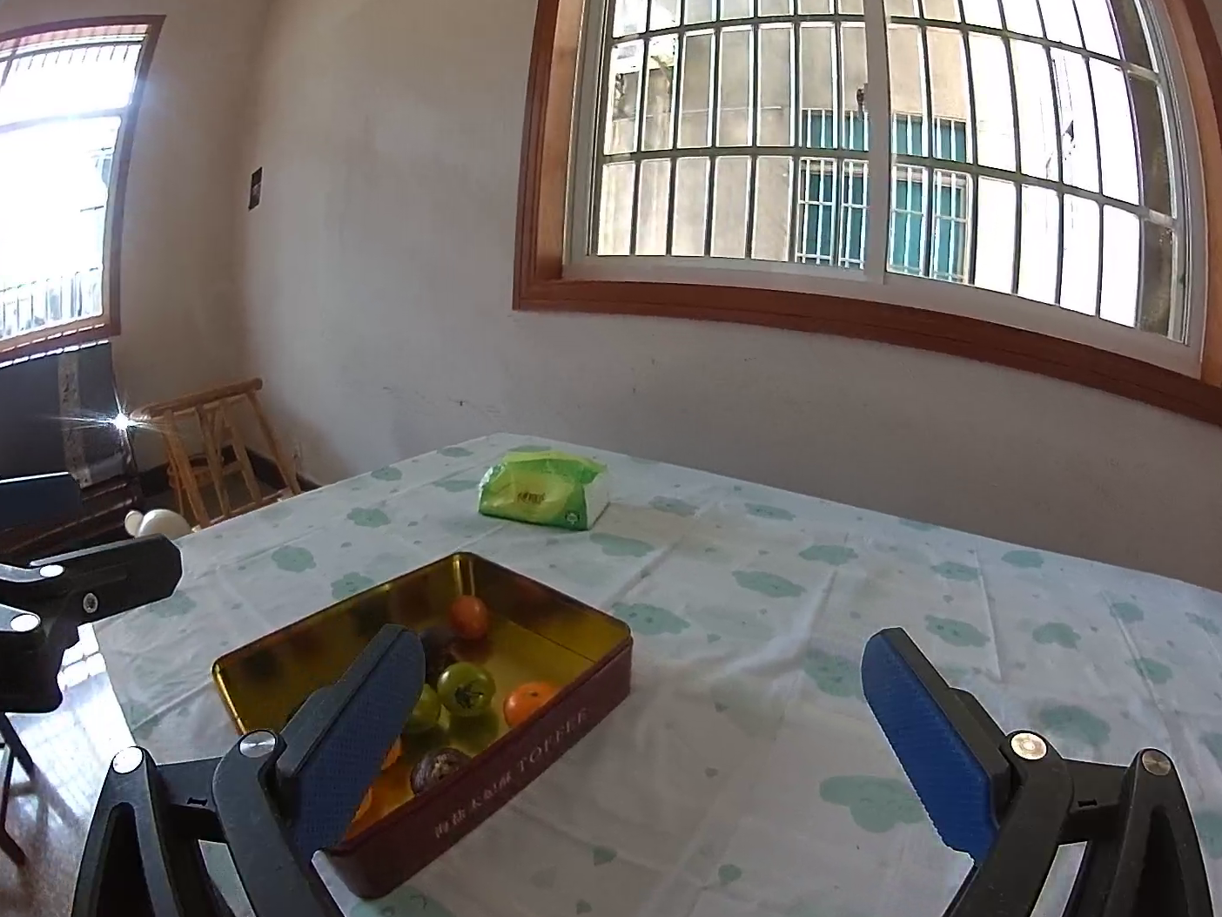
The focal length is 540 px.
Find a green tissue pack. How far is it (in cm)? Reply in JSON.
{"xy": [544, 488], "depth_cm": 58.4}
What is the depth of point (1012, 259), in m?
0.828
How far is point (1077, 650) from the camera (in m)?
0.363
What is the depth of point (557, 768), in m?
0.276
